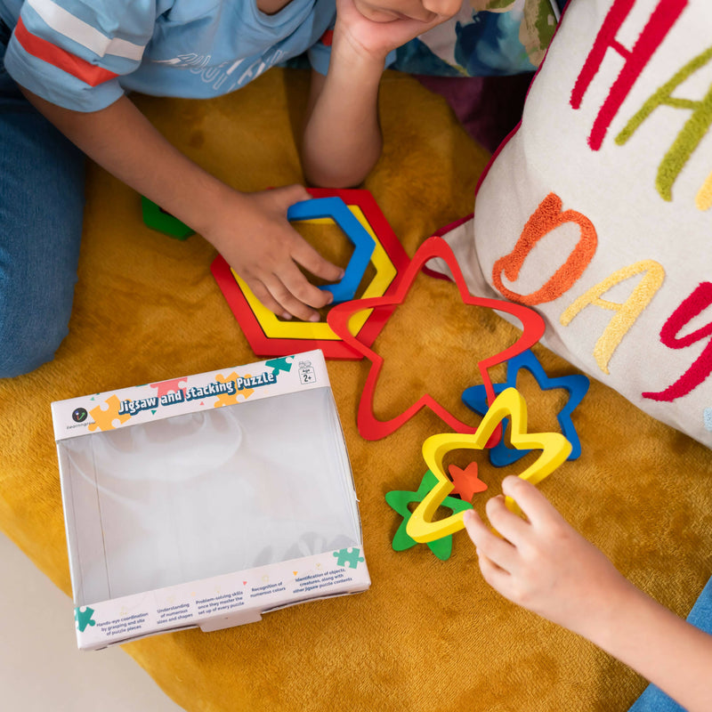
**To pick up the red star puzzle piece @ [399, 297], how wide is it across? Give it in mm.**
147 mm

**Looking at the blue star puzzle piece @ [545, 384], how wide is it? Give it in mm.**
95 mm

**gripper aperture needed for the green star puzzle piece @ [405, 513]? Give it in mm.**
64 mm

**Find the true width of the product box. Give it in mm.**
221 mm

